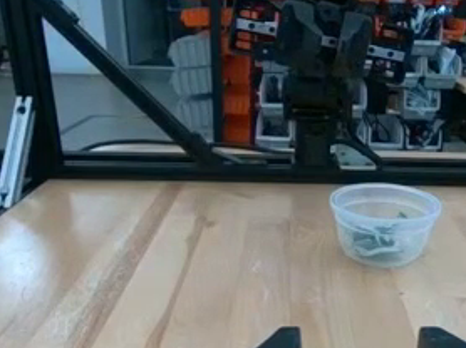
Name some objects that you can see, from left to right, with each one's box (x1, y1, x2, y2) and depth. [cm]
1. orange storage bin: [223, 117, 251, 146], 253.6 cm
2. orange storage bin: [223, 85, 251, 117], 247.7 cm
3. clear plastic bowl: [330, 184, 443, 268], 48.4 cm

